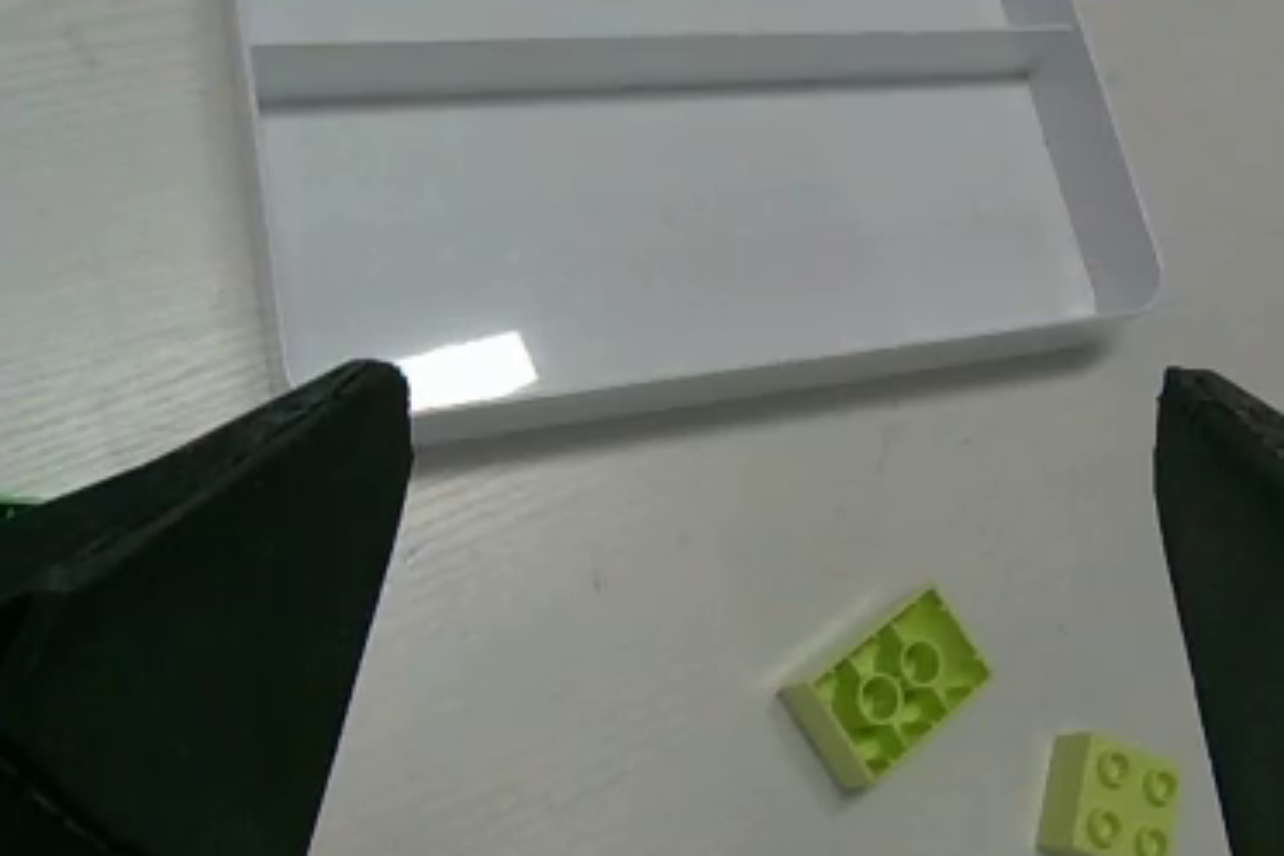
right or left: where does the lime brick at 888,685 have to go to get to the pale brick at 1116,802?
Right
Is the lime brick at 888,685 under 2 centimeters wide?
No
